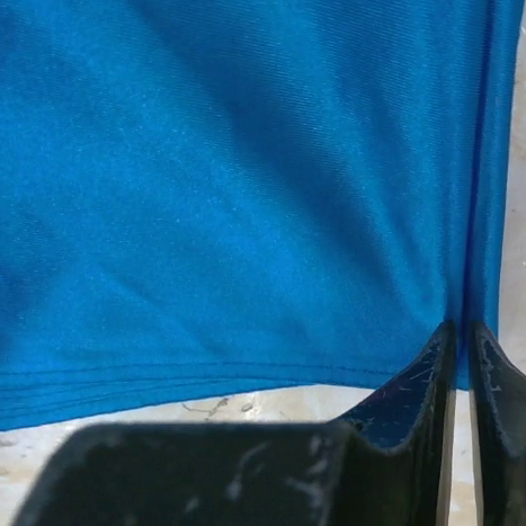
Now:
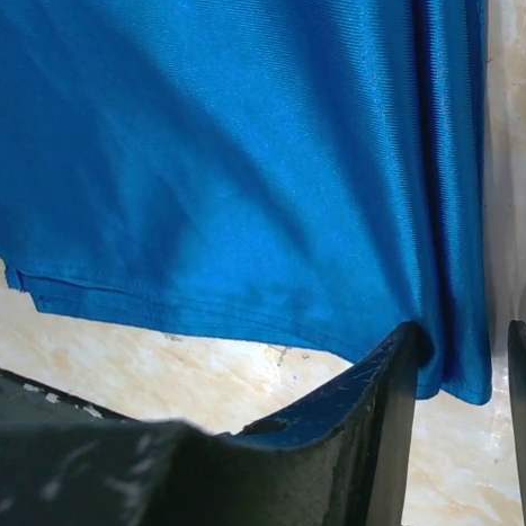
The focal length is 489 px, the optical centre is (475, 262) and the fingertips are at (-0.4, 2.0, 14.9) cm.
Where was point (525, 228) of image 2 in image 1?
[524, 228]
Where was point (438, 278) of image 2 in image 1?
[465, 278]
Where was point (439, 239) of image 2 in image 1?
[472, 240]
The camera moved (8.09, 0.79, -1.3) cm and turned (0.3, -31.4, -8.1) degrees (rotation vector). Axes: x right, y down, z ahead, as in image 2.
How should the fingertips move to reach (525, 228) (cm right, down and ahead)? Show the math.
Match in image 1: (524, 228)
Lens distortion: small
Without the rotation = (524, 228) rotated by (-0.3, 31.4, 8.1) degrees = (850, 254)
Disparity in x = 850 - 525 = 325 px
Pixels from centre = 850 - 475 = 375 px
Depth = (focal length * move right - pixels from centre * move ahead) / disparity = (489 * 8.09 - 375 * (-1.3)) / 325 = (3956.01 - (-487.5)) / 325 = 4443.51 / 325 = 13.7 cm
Right of the camera = (x - centre x) * depth / focal length = (525 - 475) * 13.7 / 489 = 1.4 cm
Down from the camera = (y - centre y) * depth / focal length = (228 - 262) * 13.7 / 489 = -1.0 cm
From the fingertips = (right, down, depth) - fingertips = (1.4, -1.0, 13.7) - (-0.4, 2.0, 14.9) = (1.8, -3.0, -1.2) cm
Between the fingers? no
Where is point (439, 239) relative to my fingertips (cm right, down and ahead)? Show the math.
Match in image 1: (472, 240)
Lens distortion: small
Without the rotation = (472, 240) rotated by (-0.3, 31.4, 8.1) degrees = (772, 260)
Disparity in x = 772 - 439 = 333 px
Pixels from centre = 772 - 475 = 297 px
Depth = (focal length * move right - pixels from centre * move ahead) / disparity = (489 * 8.09 - 297 * (-1.3)) / 333 = (3956.01 - (-386.1)) / 333 = 4342.11 / 333 = 13.0 cm
Right of the camera = (x - centre x) * depth / focal length = (439 - 475) * 13.0 / 489 = -1.0 cm
Down from the camera = (y - centre y) * depth / focal length = (239 - 262) * 13.0 / 489 = -0.6 cm
From the fingertips = (right, down, depth) - fingertips = (-1.0, -0.6, 13.0) - (-0.4, 2.0, 14.9) = (-0.6, -2.6, -1.9) cm
Between the fingers? no
